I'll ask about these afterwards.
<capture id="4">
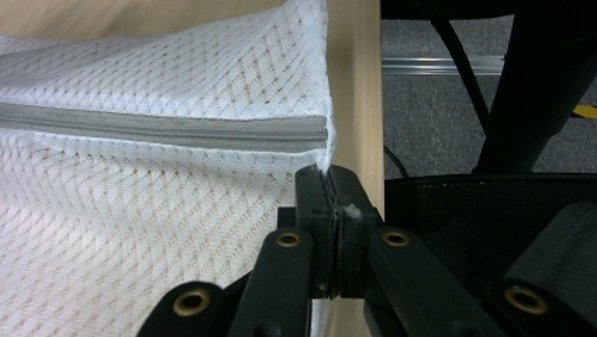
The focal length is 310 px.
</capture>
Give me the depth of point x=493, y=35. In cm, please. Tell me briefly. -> Point x=493, y=35 lies at roughly 134.3 centimetres from the camera.
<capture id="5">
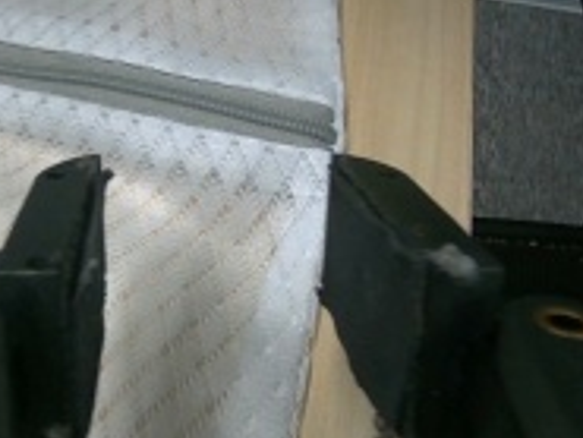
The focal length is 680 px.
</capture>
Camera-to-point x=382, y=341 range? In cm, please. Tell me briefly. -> Measured from the camera, point x=382, y=341 is 8.3 centimetres away.
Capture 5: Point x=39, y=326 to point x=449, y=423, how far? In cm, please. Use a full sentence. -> A string stretched from point x=39, y=326 to point x=449, y=423 would measure 4.5 centimetres.
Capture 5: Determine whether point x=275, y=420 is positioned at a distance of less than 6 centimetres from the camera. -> nope
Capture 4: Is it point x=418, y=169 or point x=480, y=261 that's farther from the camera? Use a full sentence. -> Of the two, point x=418, y=169 and point x=480, y=261, the farther is point x=418, y=169.
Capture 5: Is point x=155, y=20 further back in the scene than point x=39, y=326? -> yep
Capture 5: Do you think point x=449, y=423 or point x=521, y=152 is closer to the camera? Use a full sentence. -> Point x=449, y=423 and point x=521, y=152 differ in depth, and the closer of them is point x=449, y=423.
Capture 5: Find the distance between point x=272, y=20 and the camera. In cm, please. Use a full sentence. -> As far as I can tell, point x=272, y=20 is 16.2 centimetres from the camera.
